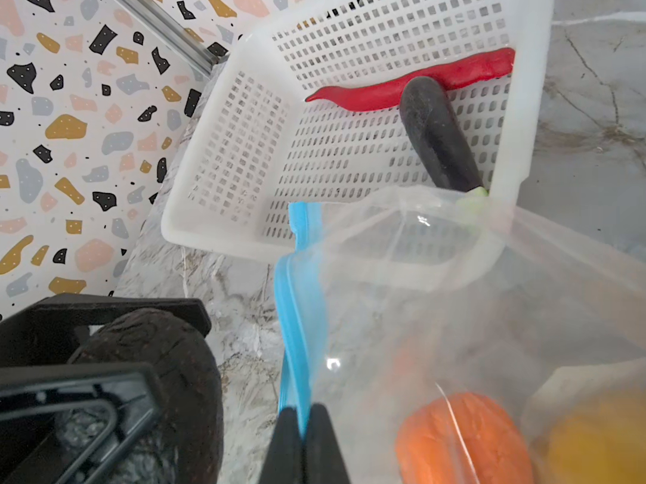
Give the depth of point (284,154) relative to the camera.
0.491 metres
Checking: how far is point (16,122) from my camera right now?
0.586 metres
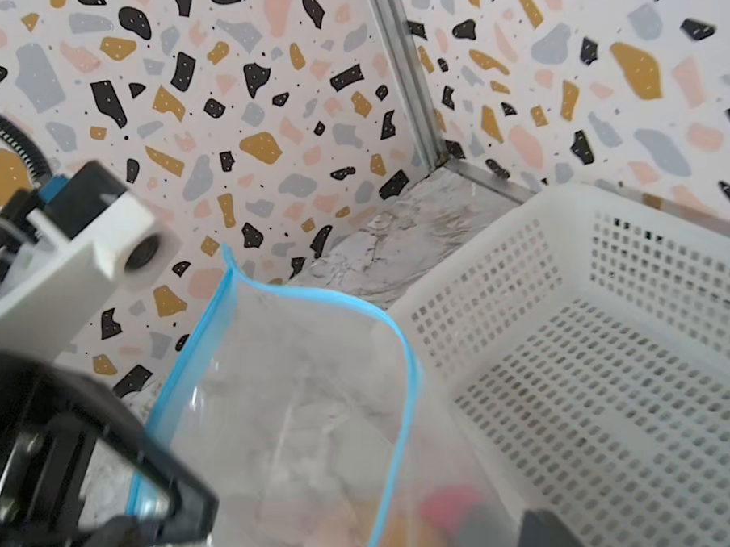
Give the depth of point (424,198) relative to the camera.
0.810 metres
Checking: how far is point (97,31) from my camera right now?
0.611 metres
